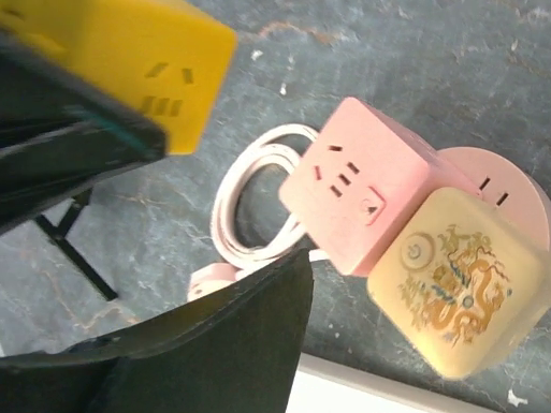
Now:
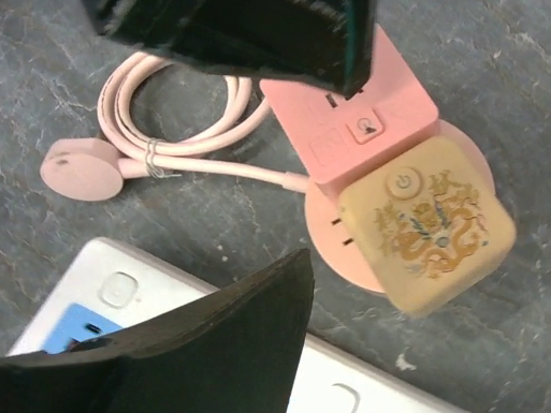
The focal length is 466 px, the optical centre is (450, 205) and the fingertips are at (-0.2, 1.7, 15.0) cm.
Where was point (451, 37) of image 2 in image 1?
[464, 48]
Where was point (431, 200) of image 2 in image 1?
[445, 261]
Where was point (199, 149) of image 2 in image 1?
[284, 246]
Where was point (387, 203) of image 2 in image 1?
[407, 276]
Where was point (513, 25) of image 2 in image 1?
[522, 5]
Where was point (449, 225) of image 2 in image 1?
[469, 283]
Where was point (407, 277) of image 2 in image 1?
[445, 346]
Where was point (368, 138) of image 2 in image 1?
[374, 218]
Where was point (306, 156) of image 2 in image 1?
[329, 252]
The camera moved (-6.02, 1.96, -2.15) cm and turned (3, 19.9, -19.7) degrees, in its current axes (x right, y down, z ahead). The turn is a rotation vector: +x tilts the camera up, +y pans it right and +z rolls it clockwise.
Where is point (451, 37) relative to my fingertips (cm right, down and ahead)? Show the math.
In image 1: (464, 48)
Lens distortion: small
With the camera's turn undone = (464, 48) rotated by (-3, -19.9, 19.7) degrees = (352, 56)
Disparity in x = 352 - 451 = -99 px
Pixels from centre = 352 - 450 = -98 px
Depth = (focal length * move right - pixels from centre * move ahead) / disparity = (466 * (-6.02) - (-98) * (-2.15)) / (-99) = (-2805.32 - 210.7) / (-99) = -3016.02 / (-99) = 30.5 cm
Right of the camera = (x - centre x) * depth / focal length = (451 - 450) * 30.5 / 466 = 0.1 cm
Down from the camera = (y - centre y) * depth / focal length = (37 - 205) * 30.5 / 466 = -11.0 cm
Offset = (right, down, depth) - fingertips = (0.1, -11.0, 30.5) - (-0.2, 1.7, 15.0) = (0.3, -12.7, 15.5) cm
Between the fingers? no
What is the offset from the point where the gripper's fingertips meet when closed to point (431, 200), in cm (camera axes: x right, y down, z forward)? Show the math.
In image 1: (445, 261)
Lens distortion: small
With the camera's turn undone = (445, 261) rotated by (-3, -19.9, 19.7) degrees = (253, 256)
Disparity in x = 253 - 431 = -178 px
Pixels from centre = 253 - 450 = -197 px
Depth = (focal length * move right - pixels from centre * move ahead) / disparity = (466 * (-6.02) - (-197) * (-2.15)) / (-178) = (-2805.32 - 423.55) / (-178) = -3228.87 / (-178) = 18.1 cm
Right of the camera = (x - centre x) * depth / focal length = (431 - 450) * 18.1 / 466 = -0.7 cm
Down from the camera = (y - centre y) * depth / focal length = (200 - 205) * 18.1 / 466 = -0.2 cm
Offset = (right, down, depth) - fingertips = (-0.7, -0.2, 18.1) - (-0.2, 1.7, 15.0) = (-0.5, -1.9, 3.1) cm
Between the fingers? no
